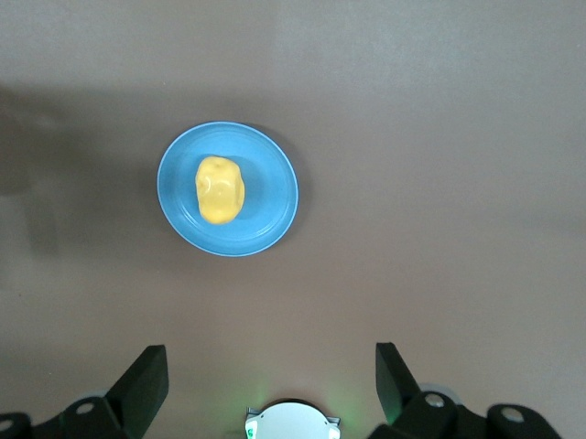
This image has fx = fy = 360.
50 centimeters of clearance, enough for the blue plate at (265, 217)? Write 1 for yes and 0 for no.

1

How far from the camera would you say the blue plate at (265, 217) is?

It's 20.8 inches away.

